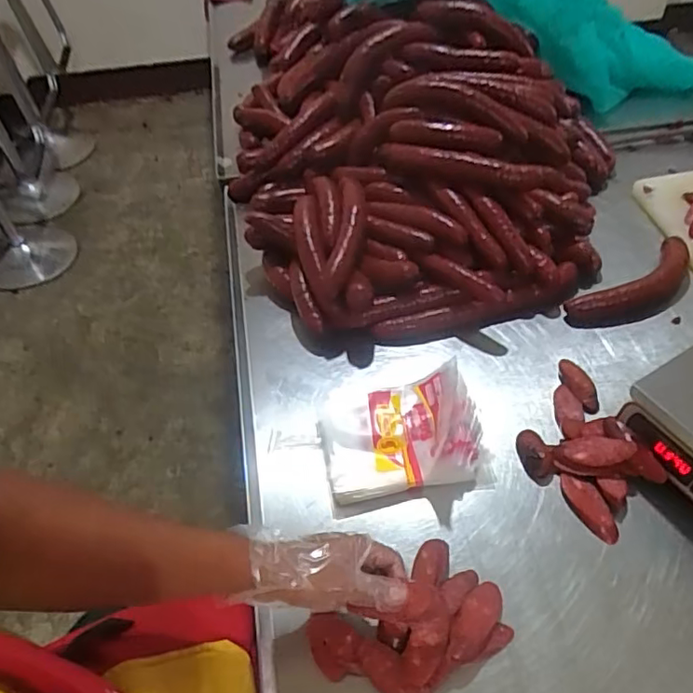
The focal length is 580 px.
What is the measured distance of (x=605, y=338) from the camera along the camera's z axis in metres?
0.88

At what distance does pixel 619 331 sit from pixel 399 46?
2.207ft

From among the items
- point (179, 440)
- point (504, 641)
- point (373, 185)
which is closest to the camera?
point (504, 641)

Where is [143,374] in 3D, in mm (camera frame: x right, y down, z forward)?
(-644, 109, 1955)

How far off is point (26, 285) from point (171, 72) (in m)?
1.02

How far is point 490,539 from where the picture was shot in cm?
66.3

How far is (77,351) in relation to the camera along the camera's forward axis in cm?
202.6

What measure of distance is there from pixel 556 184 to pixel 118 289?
5.392 feet

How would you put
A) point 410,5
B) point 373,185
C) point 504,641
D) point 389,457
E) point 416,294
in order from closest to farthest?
point 504,641, point 389,457, point 416,294, point 373,185, point 410,5

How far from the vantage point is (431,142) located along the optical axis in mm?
1012

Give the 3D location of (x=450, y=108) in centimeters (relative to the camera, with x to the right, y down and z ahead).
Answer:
(17.3, -37.0, 98.2)

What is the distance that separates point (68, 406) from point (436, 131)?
57.83 inches

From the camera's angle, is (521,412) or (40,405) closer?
(521,412)

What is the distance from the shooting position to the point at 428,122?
38.80 inches

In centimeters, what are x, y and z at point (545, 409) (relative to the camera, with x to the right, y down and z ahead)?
(28.4, 9.1, 78.9)

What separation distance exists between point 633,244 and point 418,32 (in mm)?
561

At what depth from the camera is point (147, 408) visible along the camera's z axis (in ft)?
6.00

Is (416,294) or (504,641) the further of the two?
(416,294)

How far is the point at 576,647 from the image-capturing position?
1.859ft

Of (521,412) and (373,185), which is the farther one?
(373,185)

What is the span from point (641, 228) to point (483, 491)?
0.61 meters

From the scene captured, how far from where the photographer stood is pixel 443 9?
1153 millimetres

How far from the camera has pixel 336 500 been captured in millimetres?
713
